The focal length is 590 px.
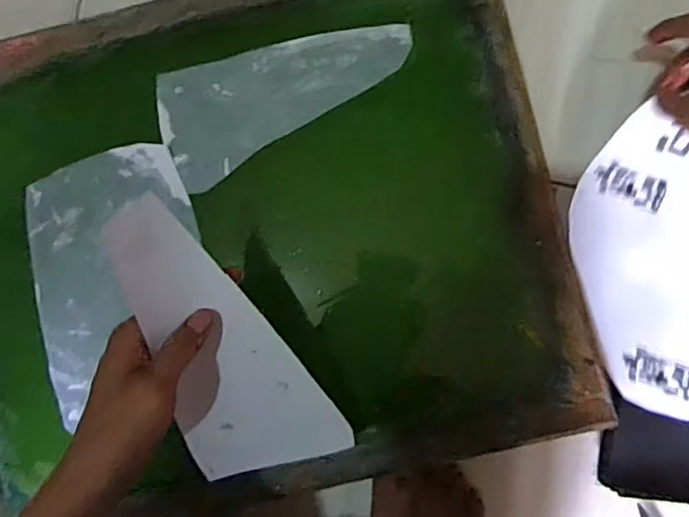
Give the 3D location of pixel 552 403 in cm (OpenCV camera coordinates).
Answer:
(17.2, 11.9, 49.9)

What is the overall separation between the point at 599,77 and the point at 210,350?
422 millimetres

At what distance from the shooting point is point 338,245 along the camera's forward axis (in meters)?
0.533

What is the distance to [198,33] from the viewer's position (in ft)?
1.771

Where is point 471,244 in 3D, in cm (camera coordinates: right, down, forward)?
(11.2, -1.3, 51.9)

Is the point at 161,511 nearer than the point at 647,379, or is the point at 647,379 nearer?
the point at 647,379

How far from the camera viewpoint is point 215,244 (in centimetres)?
52.8

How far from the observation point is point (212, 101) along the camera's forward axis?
20.43 inches

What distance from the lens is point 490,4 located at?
19.96 inches

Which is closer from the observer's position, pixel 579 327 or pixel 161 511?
pixel 579 327

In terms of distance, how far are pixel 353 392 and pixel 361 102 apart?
10.07 inches

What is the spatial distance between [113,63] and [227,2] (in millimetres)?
119

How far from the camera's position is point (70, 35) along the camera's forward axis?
520 millimetres

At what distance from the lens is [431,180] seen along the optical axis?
522 mm

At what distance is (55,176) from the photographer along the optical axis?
52.6cm

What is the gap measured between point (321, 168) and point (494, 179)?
152mm

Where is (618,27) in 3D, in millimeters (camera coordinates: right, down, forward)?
(255, -216, 539)

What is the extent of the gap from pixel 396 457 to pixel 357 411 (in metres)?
0.052

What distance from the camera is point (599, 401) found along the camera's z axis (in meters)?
0.501

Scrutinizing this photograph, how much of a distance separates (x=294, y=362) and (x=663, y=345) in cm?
31.7
